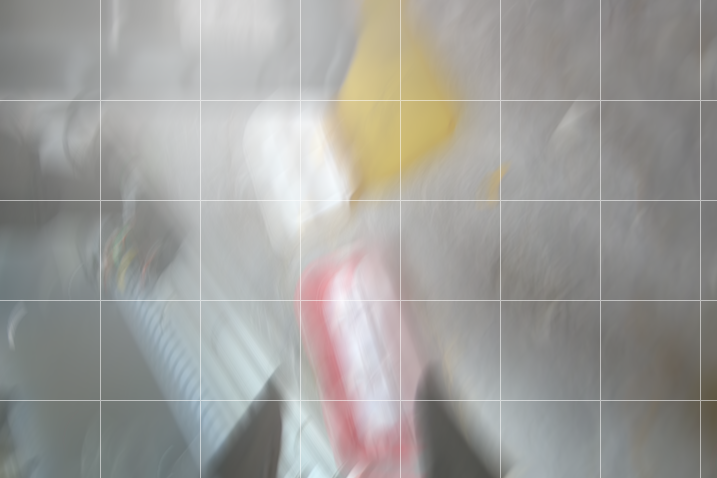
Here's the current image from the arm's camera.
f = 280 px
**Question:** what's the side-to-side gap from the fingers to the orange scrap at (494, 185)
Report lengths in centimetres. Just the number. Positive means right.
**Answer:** +7.6

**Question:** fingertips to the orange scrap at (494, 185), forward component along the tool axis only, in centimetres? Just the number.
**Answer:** 8.6

